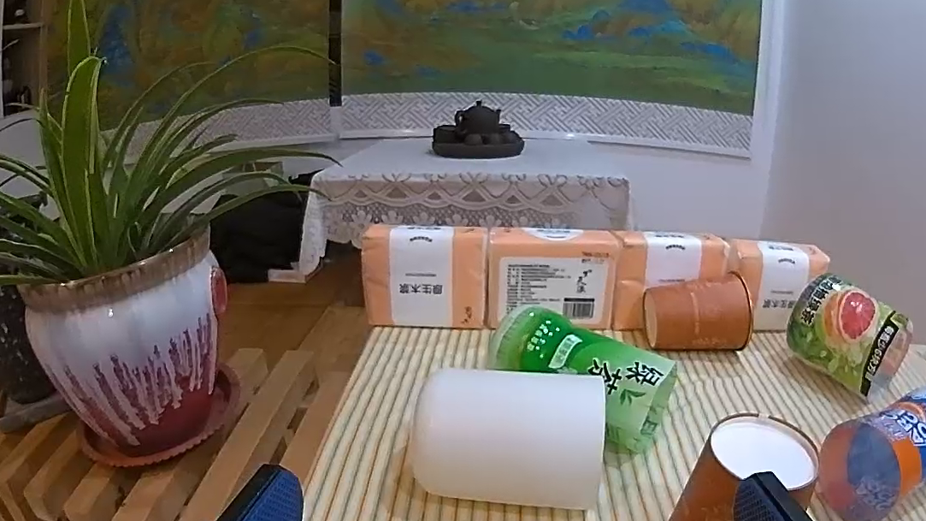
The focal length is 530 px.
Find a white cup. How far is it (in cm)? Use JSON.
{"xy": [508, 437], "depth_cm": 24.8}
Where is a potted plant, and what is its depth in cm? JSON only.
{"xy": [123, 330], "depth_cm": 24.6}
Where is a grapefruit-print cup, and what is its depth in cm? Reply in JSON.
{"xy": [846, 330], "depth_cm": 36.8}
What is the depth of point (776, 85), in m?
1.617
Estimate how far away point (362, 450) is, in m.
0.317
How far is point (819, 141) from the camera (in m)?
1.408
